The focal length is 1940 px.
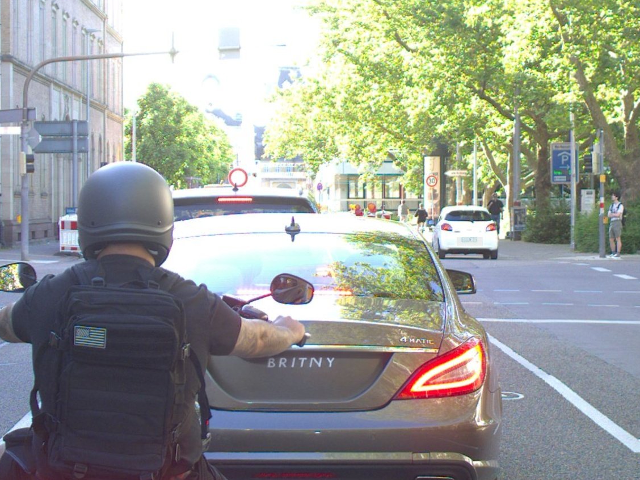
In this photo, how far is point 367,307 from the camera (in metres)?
8.10

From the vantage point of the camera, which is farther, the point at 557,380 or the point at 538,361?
the point at 538,361

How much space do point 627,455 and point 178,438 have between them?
7310 millimetres

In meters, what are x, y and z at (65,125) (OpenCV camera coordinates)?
(-8.47, -3.79, 64.64)

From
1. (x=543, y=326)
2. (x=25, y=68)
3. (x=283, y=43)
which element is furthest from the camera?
(x=25, y=68)

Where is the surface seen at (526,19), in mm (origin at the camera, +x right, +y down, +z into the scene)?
(6157, -6530, 57882)

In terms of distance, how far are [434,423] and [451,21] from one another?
63.7 meters

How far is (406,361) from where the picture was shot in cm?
796

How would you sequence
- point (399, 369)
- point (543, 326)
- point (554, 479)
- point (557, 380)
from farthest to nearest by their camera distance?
1. point (543, 326)
2. point (557, 380)
3. point (554, 479)
4. point (399, 369)

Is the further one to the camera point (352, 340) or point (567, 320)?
point (567, 320)

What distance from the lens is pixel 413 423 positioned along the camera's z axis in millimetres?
7922

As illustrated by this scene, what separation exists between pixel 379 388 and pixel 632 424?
5.75 meters

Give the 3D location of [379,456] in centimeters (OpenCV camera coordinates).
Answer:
(24, 87, 789)

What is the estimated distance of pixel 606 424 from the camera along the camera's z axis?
527 inches

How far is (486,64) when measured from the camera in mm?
77923

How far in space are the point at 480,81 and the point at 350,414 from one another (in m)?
64.2

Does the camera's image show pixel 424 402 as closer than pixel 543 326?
Yes

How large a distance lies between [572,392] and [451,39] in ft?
182

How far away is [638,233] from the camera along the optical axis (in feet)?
181

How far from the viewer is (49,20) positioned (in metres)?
66.5

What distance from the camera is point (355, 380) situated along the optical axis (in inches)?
315

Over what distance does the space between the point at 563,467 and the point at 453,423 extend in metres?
3.39

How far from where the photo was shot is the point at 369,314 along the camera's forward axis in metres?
8.12
